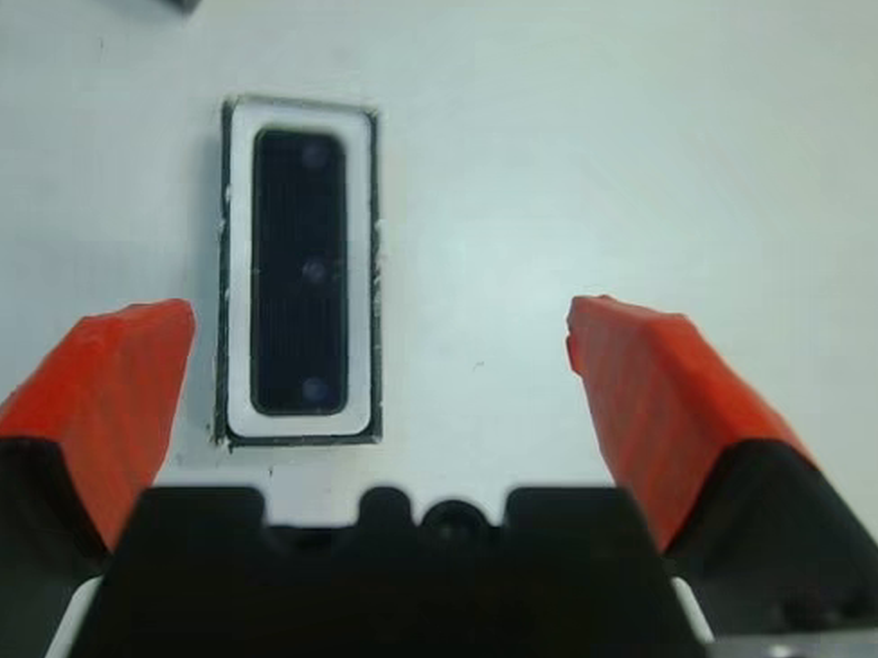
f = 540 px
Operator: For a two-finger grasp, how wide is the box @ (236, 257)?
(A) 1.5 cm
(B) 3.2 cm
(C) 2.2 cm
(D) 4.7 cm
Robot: (D) 4.7 cm
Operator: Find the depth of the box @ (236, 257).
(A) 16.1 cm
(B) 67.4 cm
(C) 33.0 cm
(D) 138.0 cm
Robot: (A) 16.1 cm
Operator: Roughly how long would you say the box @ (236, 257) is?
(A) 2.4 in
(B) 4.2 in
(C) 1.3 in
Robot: (B) 4.2 in
